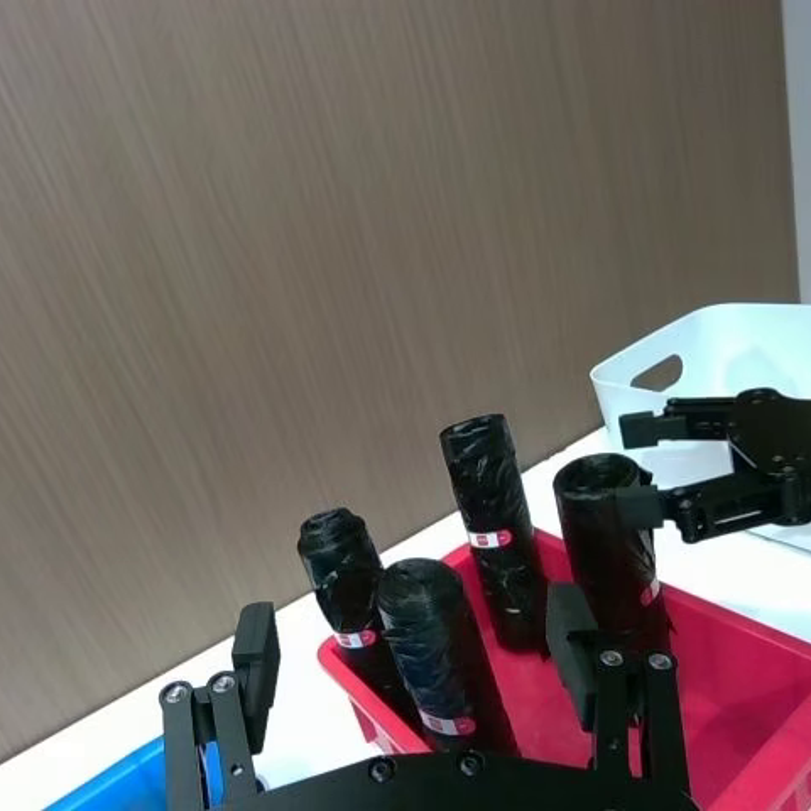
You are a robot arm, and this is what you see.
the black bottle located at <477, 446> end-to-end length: 0.160 m
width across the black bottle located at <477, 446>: 0.042 m
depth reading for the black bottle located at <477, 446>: 0.424 m
